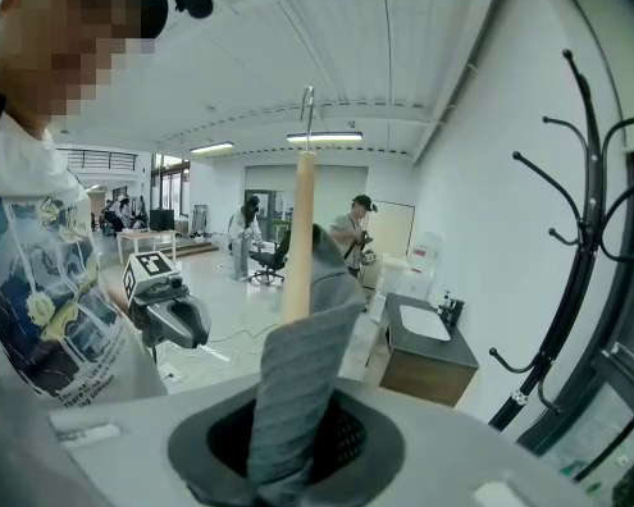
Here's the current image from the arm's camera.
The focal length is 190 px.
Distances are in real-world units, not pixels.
**Question:** Please determine how far apart the spot at pixel (369, 350) and the spot at pixel (153, 115) are.
**Answer:** Looks like 15.9 ft.

**Question:** Are the camera and the spot at pixel (369, 350) separated by more than 4 ft? (yes/no)
**Answer:** Yes

**Question:** How far off is the spot at pixel (373, 332) from whoever took this picture?
**Answer:** I'd estimate 7.4 ft.

**Question:** Estimate how far from the lens the spot at pixel (247, 188) is.
**Answer:** I'd estimate 16.3 ft.

